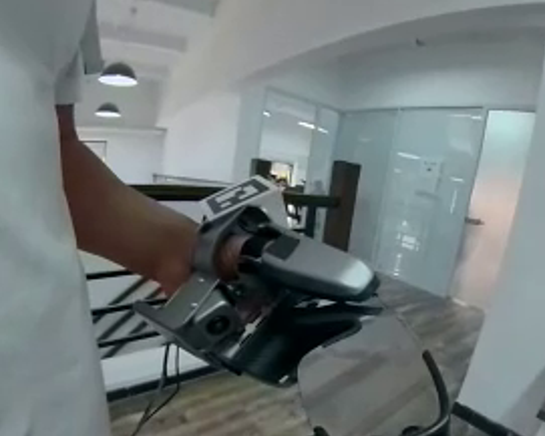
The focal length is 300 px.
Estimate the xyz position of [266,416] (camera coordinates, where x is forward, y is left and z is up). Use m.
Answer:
(1.133, 0.072, -0.818)

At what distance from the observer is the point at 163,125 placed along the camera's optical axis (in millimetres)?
5932

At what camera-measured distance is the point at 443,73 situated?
2.756 meters

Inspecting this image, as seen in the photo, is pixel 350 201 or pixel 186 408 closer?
pixel 186 408

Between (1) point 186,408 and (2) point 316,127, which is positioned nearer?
(1) point 186,408

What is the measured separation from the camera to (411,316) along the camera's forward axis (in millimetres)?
2200

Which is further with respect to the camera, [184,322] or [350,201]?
[350,201]

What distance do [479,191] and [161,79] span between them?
18.565 ft

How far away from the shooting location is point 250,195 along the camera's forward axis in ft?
0.934

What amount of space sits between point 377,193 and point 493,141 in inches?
59.13

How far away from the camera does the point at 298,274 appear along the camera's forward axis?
0.199m

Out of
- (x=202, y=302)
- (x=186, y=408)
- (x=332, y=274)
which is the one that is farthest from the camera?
(x=186, y=408)

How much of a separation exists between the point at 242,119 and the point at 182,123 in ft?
6.329

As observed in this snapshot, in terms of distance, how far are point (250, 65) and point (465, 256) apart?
8.937 feet

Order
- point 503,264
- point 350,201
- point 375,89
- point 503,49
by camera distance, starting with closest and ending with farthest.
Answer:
point 503,264 < point 350,201 < point 503,49 < point 375,89

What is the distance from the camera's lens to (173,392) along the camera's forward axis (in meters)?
1.304

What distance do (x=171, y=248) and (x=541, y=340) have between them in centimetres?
124.2

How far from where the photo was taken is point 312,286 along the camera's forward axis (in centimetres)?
19.3

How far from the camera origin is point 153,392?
1324 mm

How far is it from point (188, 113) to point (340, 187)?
373.4 cm

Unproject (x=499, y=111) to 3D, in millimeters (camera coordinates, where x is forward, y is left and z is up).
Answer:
(2308, -1993, 1118)

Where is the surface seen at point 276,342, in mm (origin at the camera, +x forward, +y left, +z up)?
(217, 0, -91)

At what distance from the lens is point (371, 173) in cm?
366.5
